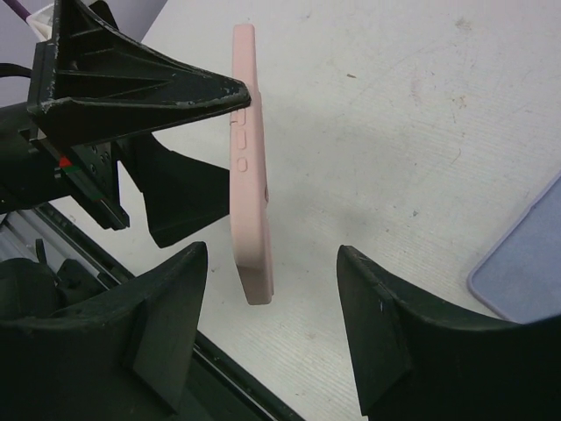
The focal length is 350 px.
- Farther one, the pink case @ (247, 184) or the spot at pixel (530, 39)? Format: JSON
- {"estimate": "spot at pixel (530, 39)"}
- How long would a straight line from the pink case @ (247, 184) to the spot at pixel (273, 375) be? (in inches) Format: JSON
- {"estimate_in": 10.6}
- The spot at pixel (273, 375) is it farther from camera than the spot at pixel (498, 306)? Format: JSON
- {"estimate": true}
